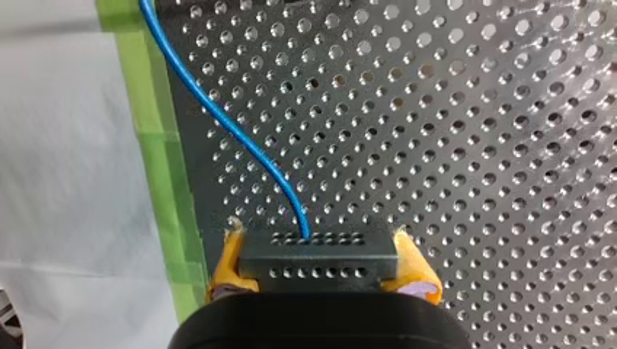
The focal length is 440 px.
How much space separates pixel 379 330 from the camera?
77 millimetres

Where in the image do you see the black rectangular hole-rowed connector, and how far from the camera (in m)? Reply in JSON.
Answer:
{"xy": [317, 265], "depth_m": 0.111}

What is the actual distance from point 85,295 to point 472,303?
40.1 cm

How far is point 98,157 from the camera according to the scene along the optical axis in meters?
0.401

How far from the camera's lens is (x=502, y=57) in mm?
283

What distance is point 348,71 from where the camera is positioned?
31.0 centimetres

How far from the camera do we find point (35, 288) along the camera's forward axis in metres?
0.519

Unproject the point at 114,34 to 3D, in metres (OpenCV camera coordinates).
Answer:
(-0.154, -0.120, 0.345)

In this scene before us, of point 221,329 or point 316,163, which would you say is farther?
point 316,163

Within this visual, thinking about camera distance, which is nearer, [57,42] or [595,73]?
[595,73]

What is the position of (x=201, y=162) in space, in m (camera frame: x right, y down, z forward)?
(-0.092, -0.021, 0.370)

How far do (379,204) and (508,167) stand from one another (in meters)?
0.097

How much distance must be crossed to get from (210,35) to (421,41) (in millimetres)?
152

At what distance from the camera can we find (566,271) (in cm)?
32.8

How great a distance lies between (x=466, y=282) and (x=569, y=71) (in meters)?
0.171

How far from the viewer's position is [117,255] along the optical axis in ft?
1.455

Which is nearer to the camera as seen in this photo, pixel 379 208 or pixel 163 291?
pixel 379 208

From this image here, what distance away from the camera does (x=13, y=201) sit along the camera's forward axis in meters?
0.460
